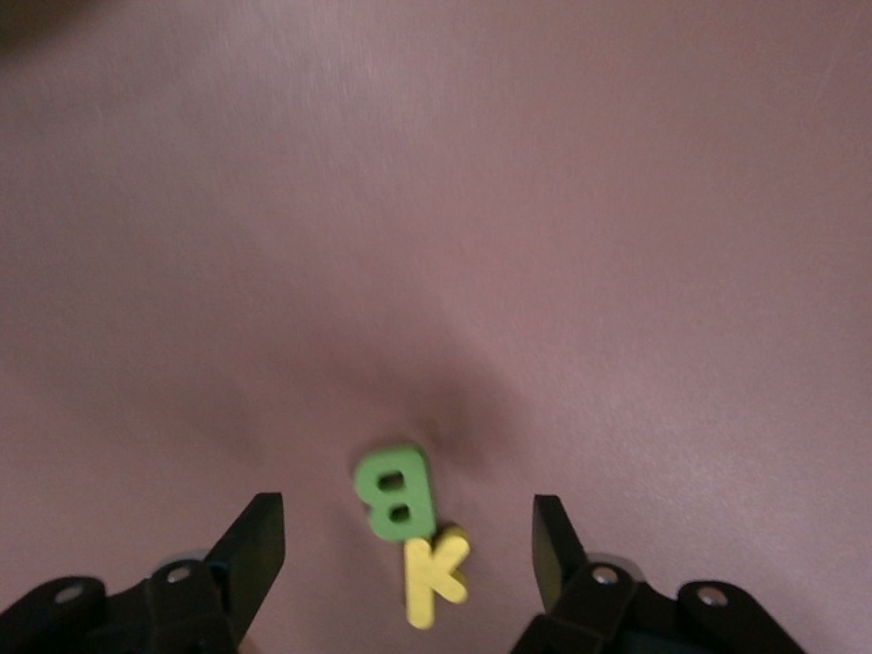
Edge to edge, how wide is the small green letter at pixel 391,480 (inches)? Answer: 0.9 in
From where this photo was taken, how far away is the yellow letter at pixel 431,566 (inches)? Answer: 7.2 in
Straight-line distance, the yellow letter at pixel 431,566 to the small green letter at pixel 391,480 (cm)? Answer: 3.3 cm
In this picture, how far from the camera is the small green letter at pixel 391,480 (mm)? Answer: 187 mm
